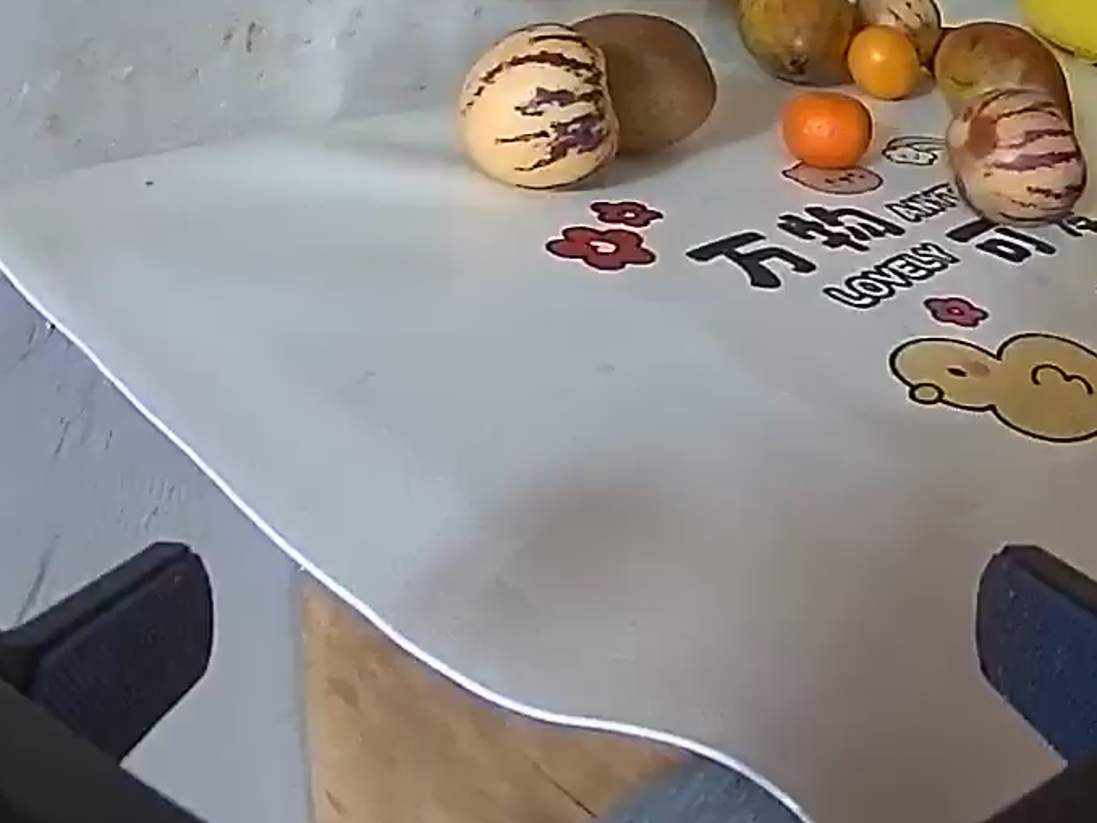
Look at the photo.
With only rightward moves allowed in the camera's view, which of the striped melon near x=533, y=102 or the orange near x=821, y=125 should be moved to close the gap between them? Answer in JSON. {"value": "the striped melon"}
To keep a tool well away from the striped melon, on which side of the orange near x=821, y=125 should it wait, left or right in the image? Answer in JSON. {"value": "right"}
